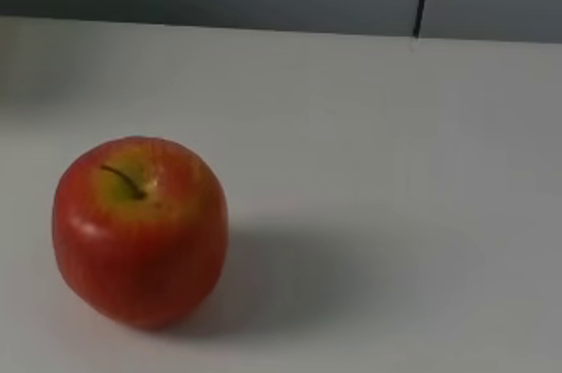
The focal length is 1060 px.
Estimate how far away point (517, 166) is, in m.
0.60
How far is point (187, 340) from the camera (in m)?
0.49
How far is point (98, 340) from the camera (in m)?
0.49
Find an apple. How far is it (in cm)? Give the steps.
Pixel: (138, 229)
Edge pixels: (140, 136), (140, 328)
Size in pixels = 328 - 136 = 192 px
Real size ~ 8.5 cm
Distance from the camera = focal length * real size / size in pixels = 1060 * 8.5 / 192 = 46.9 cm
